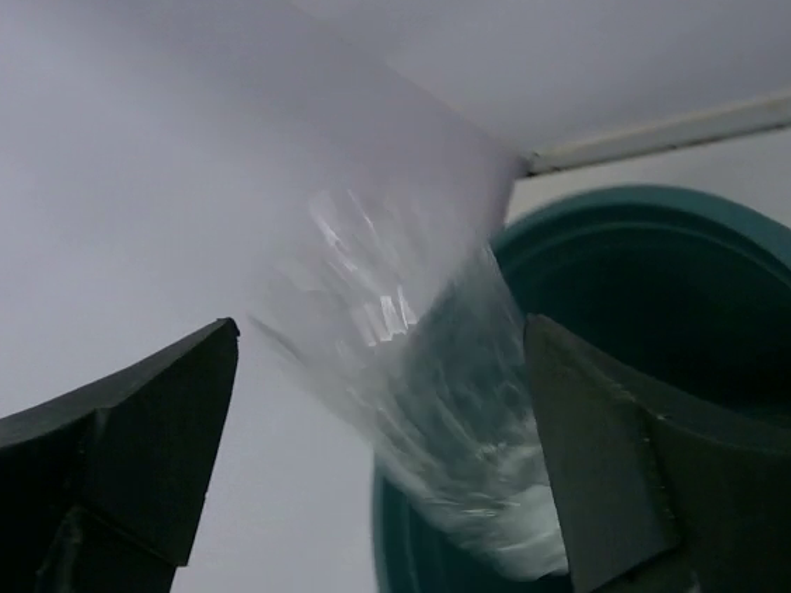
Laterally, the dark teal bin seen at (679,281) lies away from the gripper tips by 13.3 cm right.
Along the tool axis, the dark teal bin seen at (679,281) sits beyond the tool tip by 7.3 cm.
